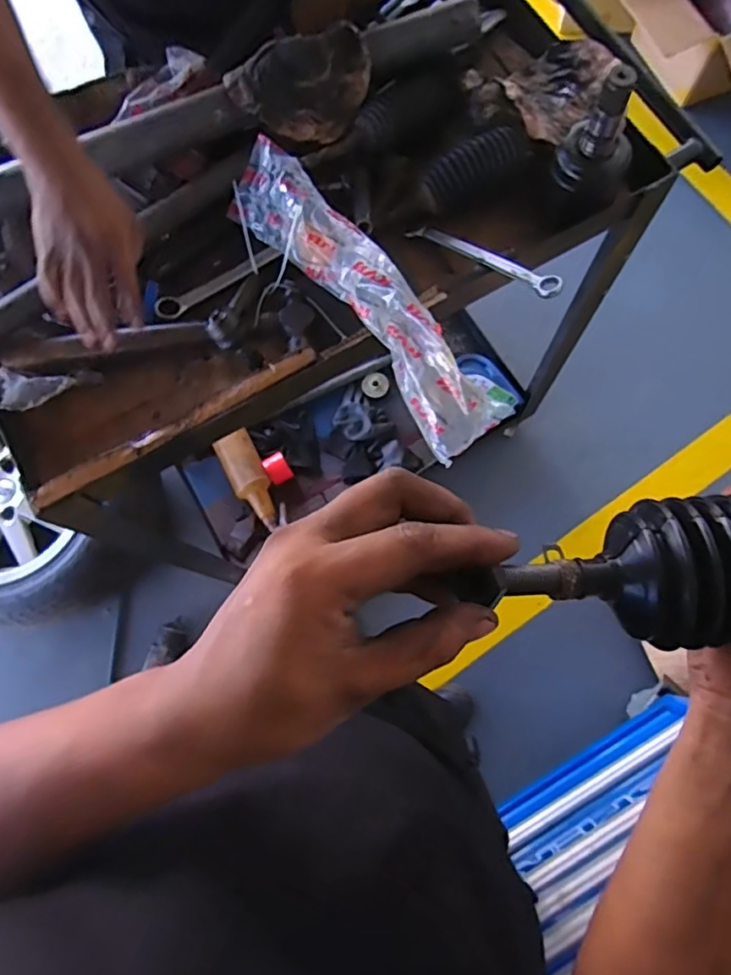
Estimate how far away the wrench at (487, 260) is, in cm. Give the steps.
Edges: (407, 233), (561, 292)
True size across the line of sight ≈ 18.7 cm
Size in the image = sqrt((561 - 407)^2 + (292 - 233)^2) = 165 px
Focal length ≈ 600 px
Depth = focal length * true size / size in the image = 600 * 18.7 / 165 = 68.0 cm
